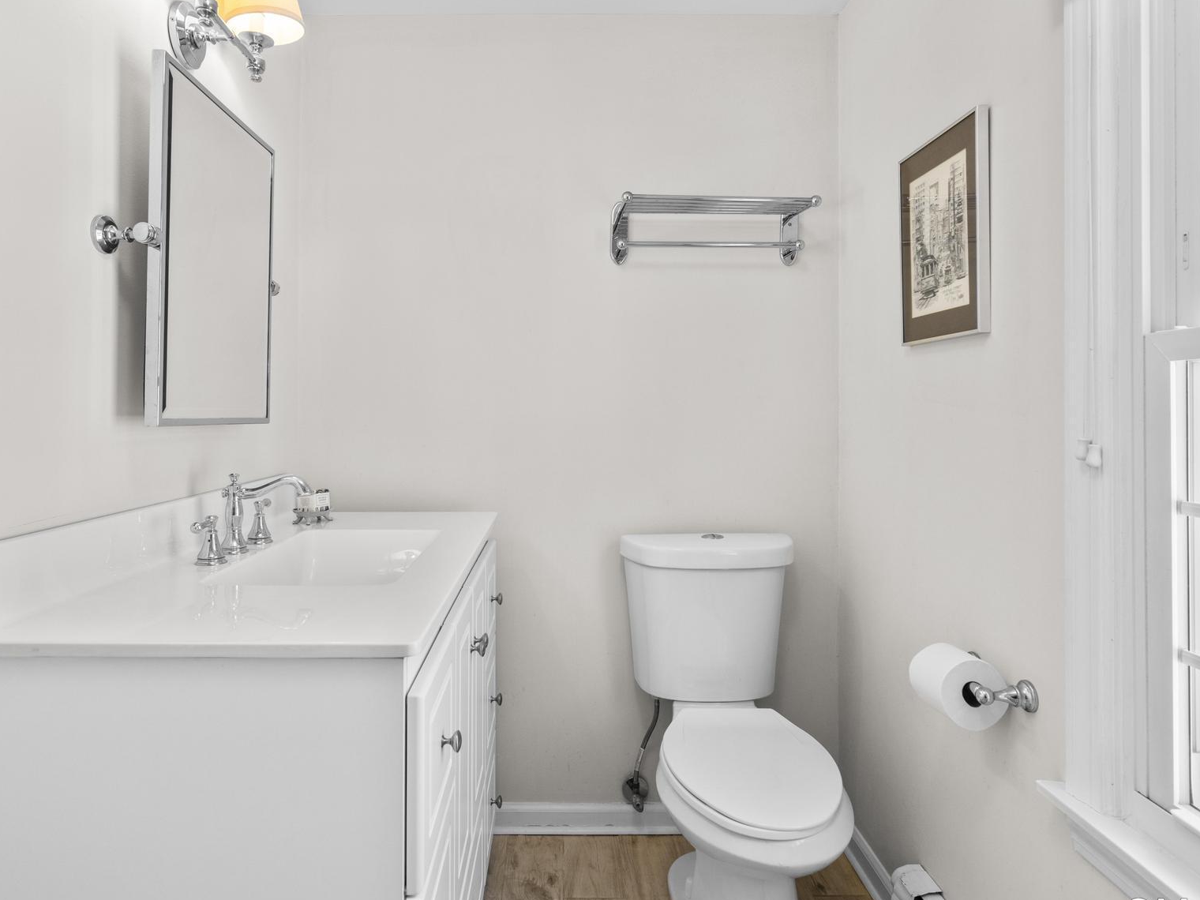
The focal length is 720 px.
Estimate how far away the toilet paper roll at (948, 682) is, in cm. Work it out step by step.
Edges: (918, 652), (1003, 716)
Real size ≈ 18.6 cm
Size in the image = √((1003 − 918)² + (716 − 652)²) = 106 px
Distance = focal length × real size ÷ size in the image = 720 × 18.6 ÷ 106 = 126.3 cm
